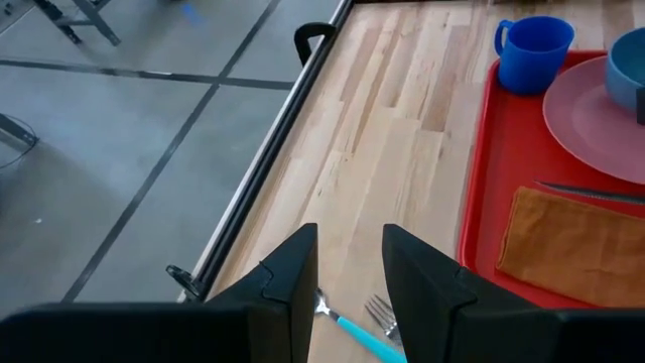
Give me the fingertip distance to the orange napkin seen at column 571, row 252.
The separation between the fingertips and the orange napkin measures 16.0 inches.
